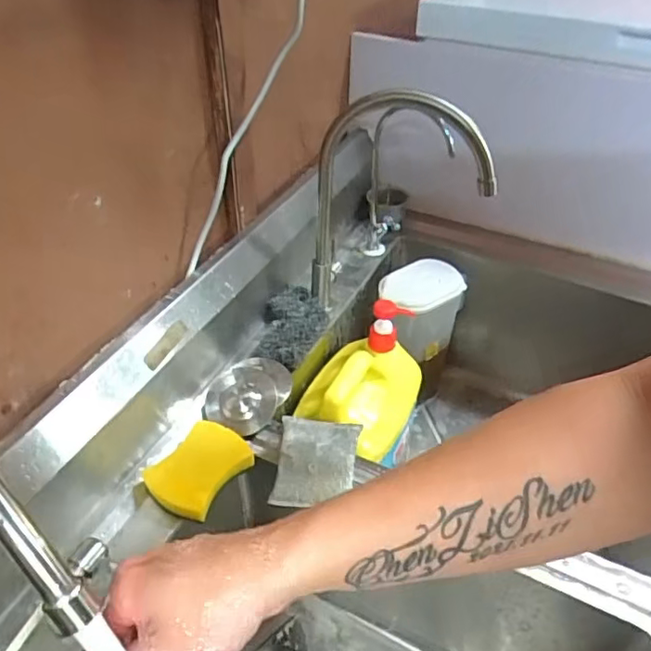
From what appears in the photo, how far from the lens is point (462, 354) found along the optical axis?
1.068 m

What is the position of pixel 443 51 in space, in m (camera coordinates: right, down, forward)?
(0.168, -0.390, 0.834)

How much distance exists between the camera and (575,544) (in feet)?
1.122

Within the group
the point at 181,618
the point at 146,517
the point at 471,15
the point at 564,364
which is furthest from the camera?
the point at 564,364

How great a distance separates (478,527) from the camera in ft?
1.091

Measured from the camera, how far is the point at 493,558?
1.113 ft

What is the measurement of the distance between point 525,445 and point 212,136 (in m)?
0.519

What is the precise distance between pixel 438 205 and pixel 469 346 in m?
0.259

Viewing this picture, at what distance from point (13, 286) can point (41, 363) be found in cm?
9.3

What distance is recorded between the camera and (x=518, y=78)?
86.2cm

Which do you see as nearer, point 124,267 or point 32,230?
point 32,230

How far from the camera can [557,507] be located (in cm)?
32.8

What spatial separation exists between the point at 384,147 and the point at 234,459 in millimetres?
594

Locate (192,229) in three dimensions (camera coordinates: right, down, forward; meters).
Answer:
(-0.159, -0.115, 0.701)

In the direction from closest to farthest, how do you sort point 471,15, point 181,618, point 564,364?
point 181,618 → point 471,15 → point 564,364

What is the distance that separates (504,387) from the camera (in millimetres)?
1077

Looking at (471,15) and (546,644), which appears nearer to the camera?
(546,644)

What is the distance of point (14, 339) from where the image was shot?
52.0cm

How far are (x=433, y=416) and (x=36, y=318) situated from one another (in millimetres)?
711

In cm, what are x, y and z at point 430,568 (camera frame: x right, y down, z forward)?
(6.1, 14.1, 33.9)

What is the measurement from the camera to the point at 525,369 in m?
1.067

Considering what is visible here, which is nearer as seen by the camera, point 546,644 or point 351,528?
point 351,528

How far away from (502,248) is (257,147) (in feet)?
1.464
